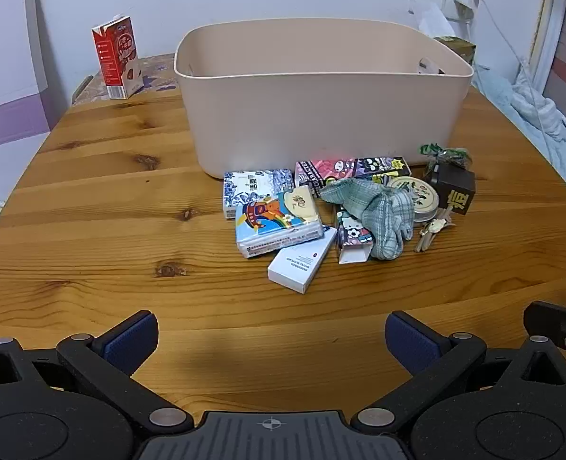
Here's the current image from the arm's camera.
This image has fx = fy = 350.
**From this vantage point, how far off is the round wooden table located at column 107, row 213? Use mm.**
It's about 325 millimeters away.

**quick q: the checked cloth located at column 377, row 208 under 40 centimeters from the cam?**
yes

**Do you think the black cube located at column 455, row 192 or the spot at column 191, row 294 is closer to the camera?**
Closer: the spot at column 191, row 294

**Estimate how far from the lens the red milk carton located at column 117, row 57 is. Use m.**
0.452 meters or so.

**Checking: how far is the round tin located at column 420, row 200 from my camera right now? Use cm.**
About 30.6 centimeters from the camera.

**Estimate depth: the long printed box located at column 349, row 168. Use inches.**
I'd estimate 12.9 inches.

